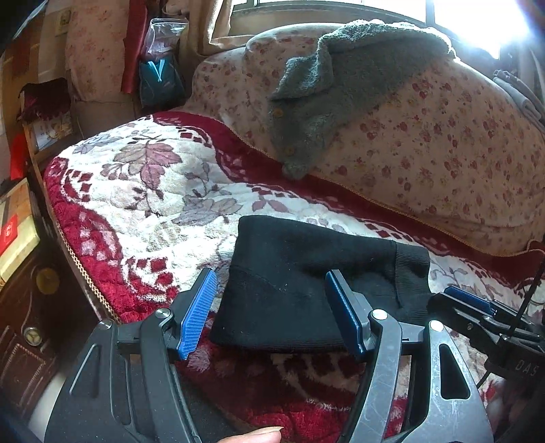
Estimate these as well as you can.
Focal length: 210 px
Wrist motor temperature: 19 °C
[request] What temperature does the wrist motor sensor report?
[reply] 19 °C
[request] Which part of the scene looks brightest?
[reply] The window at the top right.
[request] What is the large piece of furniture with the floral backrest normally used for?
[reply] Sitting or lounging on.
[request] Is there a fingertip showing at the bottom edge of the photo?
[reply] Yes, there is.
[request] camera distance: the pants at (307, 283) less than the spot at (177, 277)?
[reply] Yes.
